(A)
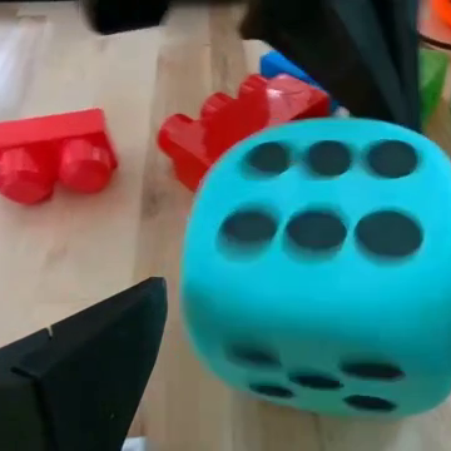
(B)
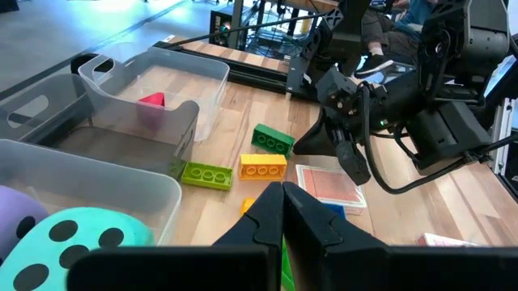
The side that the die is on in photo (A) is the right.
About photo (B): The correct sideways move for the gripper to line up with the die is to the left.
